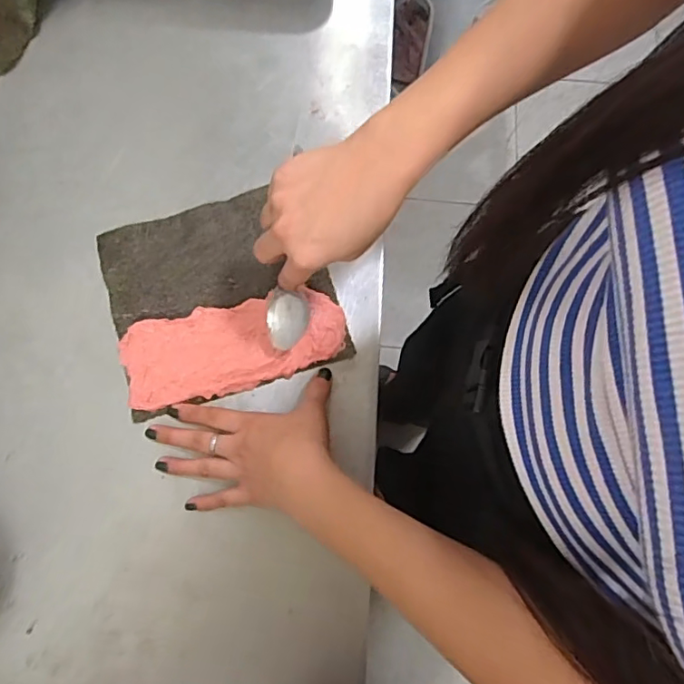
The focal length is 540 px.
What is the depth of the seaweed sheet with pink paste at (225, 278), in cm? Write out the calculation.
Edges: (97, 239), (353, 352)
True size ≈ 25.2 cm
Apparent size = sqrt((353 - 97)^2 + (352 - 239)^2) = 280 px
Depth = focal length * true size / apparent size = 540 * 25.2 / 280 = 48.6 cm
